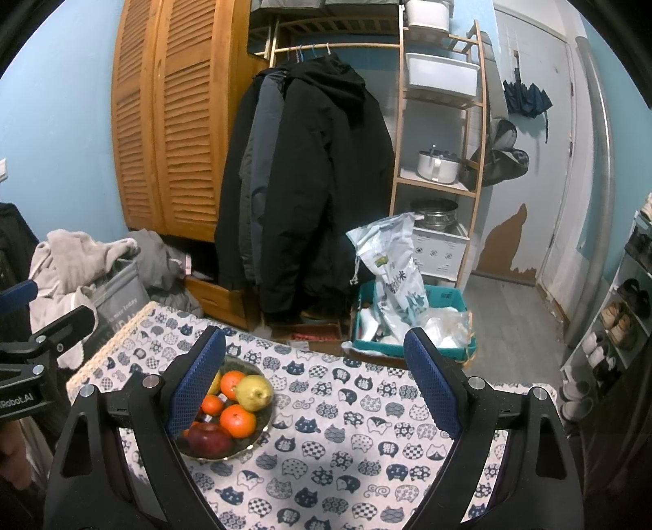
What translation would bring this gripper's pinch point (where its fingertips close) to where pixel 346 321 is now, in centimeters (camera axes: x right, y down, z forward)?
(12.0, 18.7, 83.6)

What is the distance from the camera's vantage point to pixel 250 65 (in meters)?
0.635

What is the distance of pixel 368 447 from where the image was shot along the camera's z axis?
0.358 metres

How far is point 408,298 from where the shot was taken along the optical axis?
67.3 cm

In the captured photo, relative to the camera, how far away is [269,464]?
0.319 metres

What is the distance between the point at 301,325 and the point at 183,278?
583 millimetres

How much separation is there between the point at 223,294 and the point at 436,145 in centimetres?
110.0

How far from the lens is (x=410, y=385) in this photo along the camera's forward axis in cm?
45.7

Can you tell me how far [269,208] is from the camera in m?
0.641

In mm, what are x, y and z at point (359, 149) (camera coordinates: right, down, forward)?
(143, -367, 745)

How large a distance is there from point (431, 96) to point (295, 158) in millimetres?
561

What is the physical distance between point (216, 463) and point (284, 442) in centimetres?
13.6

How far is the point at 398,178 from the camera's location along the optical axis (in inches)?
29.32

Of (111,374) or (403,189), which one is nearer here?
(111,374)

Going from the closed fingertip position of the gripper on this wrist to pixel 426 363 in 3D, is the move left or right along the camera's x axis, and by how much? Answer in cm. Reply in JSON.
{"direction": "right", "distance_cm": 4.2}

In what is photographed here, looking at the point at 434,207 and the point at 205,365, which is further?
the point at 434,207

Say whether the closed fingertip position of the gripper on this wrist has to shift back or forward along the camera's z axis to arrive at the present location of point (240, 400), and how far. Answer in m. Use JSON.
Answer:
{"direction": "forward", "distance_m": 0.242}

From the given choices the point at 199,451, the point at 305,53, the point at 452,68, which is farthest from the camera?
the point at 305,53

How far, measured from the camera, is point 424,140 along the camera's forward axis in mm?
901

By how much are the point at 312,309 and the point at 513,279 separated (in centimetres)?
155.1

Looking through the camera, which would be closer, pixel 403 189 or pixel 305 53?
pixel 305 53

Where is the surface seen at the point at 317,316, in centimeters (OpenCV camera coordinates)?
(1.0, 21.3, 100.5)

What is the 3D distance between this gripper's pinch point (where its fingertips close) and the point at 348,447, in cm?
37.0

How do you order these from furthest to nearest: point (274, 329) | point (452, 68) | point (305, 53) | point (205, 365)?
point (274, 329) > point (305, 53) > point (452, 68) > point (205, 365)

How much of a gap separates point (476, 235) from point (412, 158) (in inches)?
18.80

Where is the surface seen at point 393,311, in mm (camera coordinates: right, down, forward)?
(218, 134, 673)

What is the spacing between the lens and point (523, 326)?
3.484ft
